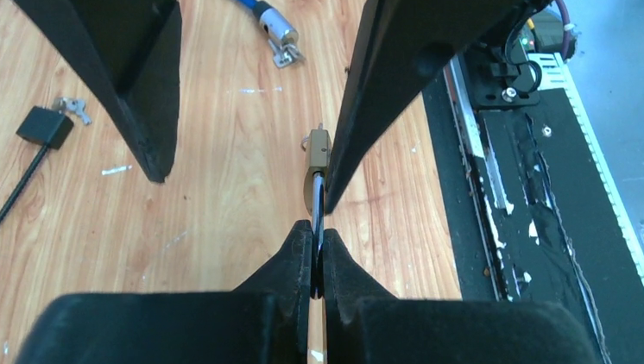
Q1. Range to the point at <160, 115> in millimetres?
A1. roughly 125 millimeters

Q2. Range to the point at <468, 212> in millimetres?
A2. roughly 353 millimeters

Q3. Range to the point at <326, 155> in millimetres?
A3. roughly 153 millimeters

Q4. Range to the point at <598, 39> in millimetres?
A4. roughly 428 millimeters

Q5. Range to the point at <377, 103> in millimetres?
A5. roughly 92 millimeters

Q6. Range to the point at <451, 157> in millimetres?
A6. roughly 376 millimeters

Q7. Can you tell how far the point at <329, 261> is from the camera in millimetres?
A7. roughly 103 millimeters

